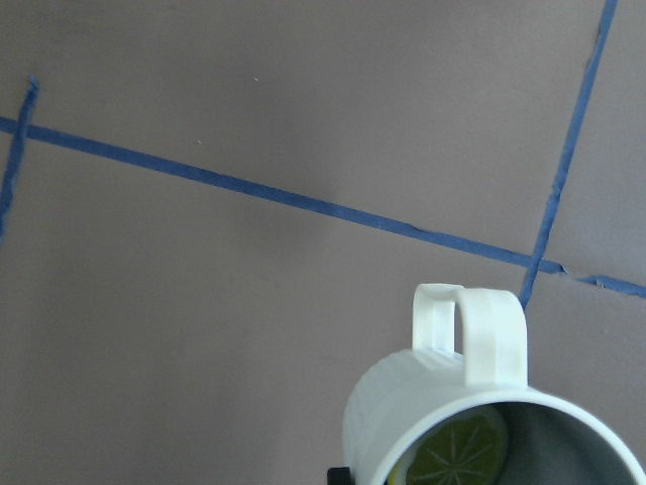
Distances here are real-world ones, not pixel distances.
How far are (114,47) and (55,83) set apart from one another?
0.048m

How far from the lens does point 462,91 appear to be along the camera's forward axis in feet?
1.180

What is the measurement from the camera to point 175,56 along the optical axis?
1.087 ft

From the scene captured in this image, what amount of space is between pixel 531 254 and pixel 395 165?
13.5cm

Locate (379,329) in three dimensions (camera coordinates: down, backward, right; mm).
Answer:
(67, -372, 44)

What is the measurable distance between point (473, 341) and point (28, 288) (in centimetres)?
31.1

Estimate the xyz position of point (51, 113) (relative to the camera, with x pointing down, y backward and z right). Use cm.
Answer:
(-9.1, -32.5, -18.9)

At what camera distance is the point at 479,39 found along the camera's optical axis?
0.357 m

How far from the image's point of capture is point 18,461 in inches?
13.69

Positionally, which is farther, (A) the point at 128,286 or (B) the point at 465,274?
(B) the point at 465,274

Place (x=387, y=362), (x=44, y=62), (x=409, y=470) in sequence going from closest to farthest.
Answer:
(x=409, y=470) < (x=387, y=362) < (x=44, y=62)

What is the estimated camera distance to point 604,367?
401mm

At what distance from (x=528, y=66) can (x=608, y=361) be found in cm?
25.5

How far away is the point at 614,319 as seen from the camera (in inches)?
15.63

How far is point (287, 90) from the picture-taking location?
0.343 metres

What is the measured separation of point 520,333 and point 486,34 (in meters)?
0.265

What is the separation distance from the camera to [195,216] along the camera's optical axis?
1.132 ft

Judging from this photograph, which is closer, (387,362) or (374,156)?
(387,362)

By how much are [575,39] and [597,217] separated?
142 mm

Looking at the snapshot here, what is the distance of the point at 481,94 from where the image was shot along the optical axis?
361mm

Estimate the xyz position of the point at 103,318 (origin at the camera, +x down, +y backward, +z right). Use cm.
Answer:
(5.4, -34.5, -16.2)

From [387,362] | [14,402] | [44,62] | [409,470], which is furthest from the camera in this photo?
[14,402]
